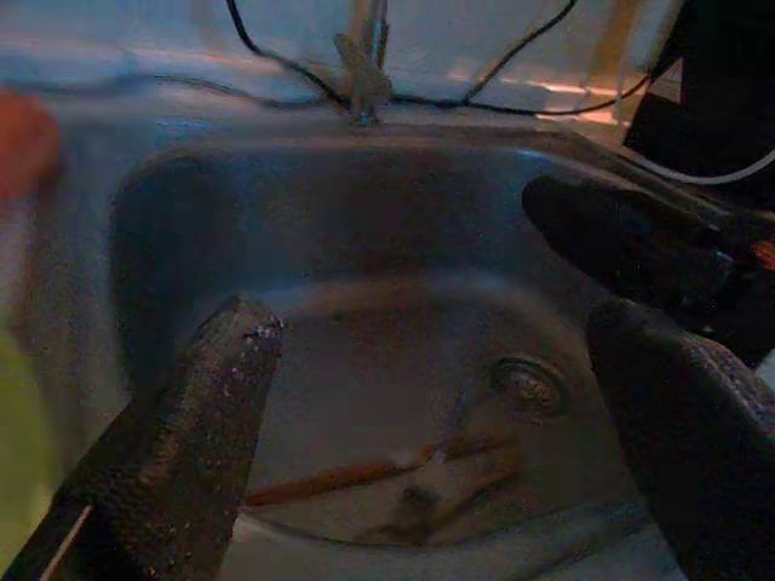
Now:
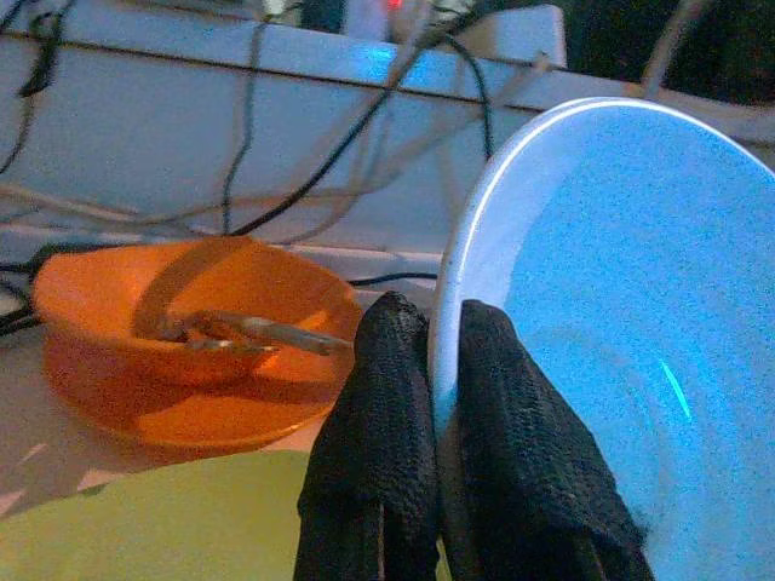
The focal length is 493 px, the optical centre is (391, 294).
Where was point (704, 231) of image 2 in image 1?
out of view
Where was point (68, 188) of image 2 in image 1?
out of view
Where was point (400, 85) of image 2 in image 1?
out of view
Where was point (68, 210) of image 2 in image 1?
out of view
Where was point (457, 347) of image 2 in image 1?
moved
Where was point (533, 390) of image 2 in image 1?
on the gripper
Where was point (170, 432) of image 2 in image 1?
out of view
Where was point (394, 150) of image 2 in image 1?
out of view
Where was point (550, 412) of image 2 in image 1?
on the gripper
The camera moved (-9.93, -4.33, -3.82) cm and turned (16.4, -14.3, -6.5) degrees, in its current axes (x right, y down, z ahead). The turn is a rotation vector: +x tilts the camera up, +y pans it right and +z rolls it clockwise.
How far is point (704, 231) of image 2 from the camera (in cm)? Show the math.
Same point in image 1: out of view, so can't triangulate
Depth by eye ~ 15.0 cm
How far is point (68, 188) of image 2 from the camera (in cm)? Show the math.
Same point in image 1: out of view, so can't triangulate
Depth by eye ~ 42.7 cm
